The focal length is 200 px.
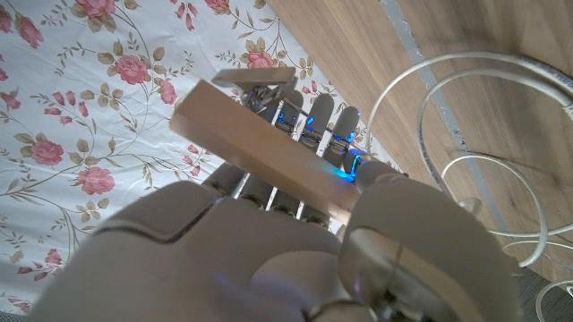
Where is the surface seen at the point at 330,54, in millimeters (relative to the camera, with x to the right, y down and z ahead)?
(76, -197, 373)

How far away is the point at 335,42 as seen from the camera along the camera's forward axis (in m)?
0.33

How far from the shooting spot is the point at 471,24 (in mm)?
163

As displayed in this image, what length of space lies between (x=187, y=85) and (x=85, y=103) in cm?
18.5

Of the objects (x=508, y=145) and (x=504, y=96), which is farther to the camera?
(x=508, y=145)

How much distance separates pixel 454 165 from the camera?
379mm

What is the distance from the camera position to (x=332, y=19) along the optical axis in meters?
0.28

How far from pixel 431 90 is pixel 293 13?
10.10 inches

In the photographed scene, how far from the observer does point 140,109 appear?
405 mm

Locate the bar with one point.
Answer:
(260, 134)

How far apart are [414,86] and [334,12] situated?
14.4 cm

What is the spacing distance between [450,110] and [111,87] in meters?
0.57

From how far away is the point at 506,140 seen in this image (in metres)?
0.24

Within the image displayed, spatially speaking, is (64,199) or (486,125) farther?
(64,199)

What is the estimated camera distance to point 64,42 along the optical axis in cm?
34.3

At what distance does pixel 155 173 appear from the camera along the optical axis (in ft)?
1.47

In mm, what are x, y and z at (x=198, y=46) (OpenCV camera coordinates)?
(-182, -223, 394)

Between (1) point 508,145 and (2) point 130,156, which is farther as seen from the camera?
(2) point 130,156
